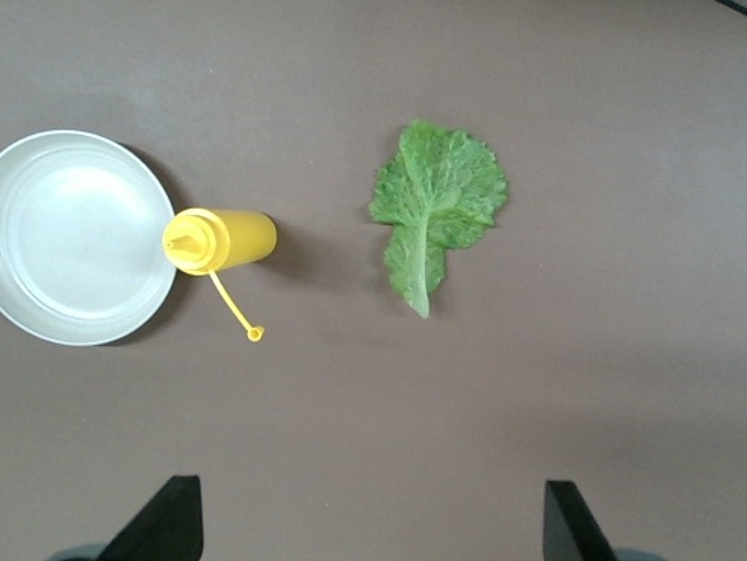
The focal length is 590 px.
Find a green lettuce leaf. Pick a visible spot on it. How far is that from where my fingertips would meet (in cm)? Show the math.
Where the fingertips would meet: at (378, 493), depth ≈ 16.4 cm
Green lettuce leaf: at (440, 191), depth ≈ 52.8 cm
Forward = object depth - fingertip depth = 52.8 - 16.4 = 36.4 cm
Right of the fingertips ≈ 3.2 cm
Down from the fingertips ≈ -14.0 cm
Total distance = sqrt(forward^2 + right^2 + down^2) = sqrt(36.4^2 + 3.2^2 + (-14.0)^2) = 39.1 cm
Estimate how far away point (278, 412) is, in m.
0.57
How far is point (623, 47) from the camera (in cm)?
52.6
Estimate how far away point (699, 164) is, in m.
0.54
